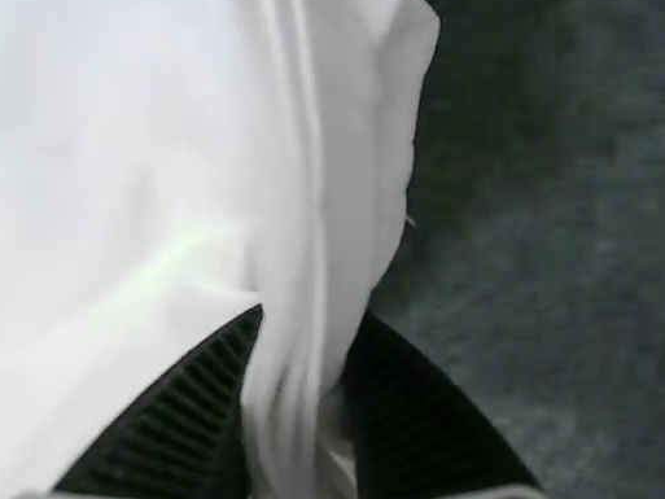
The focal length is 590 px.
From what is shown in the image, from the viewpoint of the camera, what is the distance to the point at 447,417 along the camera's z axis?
0.311 ft

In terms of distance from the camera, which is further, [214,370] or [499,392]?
[499,392]

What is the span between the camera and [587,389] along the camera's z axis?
0.15 metres

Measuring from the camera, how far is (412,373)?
4.21 inches

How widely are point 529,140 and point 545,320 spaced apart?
0.148 ft

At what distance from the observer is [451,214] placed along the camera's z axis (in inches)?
5.73

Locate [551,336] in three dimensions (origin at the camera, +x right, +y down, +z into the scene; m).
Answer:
(0.055, 0.022, 0.150)

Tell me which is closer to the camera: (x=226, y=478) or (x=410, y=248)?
(x=226, y=478)

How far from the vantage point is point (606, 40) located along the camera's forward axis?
13.0 cm

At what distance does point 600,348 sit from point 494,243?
38 mm

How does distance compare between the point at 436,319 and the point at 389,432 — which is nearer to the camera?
the point at 389,432

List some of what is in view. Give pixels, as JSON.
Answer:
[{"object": "white shirt", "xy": [132, 170]}]

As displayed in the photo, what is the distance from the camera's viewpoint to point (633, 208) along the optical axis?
13.9 cm

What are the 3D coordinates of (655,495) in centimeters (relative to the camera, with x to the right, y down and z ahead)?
(8.6, 6.6, 15.9)

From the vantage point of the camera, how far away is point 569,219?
5.57 inches

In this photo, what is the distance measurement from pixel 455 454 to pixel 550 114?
0.08 metres

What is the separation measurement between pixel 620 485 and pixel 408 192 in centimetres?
9.8

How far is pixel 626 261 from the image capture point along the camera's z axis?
14.3 centimetres
